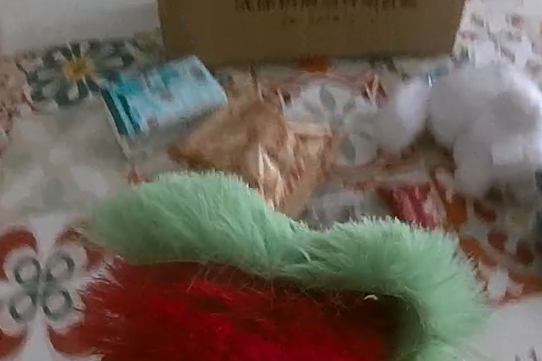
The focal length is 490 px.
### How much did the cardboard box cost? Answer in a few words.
Can't tell from the photo.

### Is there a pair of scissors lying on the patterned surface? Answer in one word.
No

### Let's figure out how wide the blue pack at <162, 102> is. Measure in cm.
about 7.3 centimeters

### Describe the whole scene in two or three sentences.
A fluffy red and green item fills the front of the view, over a surface with a colourful floral tile pattern. Behind it are a light blue pack, a shiny brown or gold packet and a fluffy white object. A brown cardboard box with dark printing stands at the back.

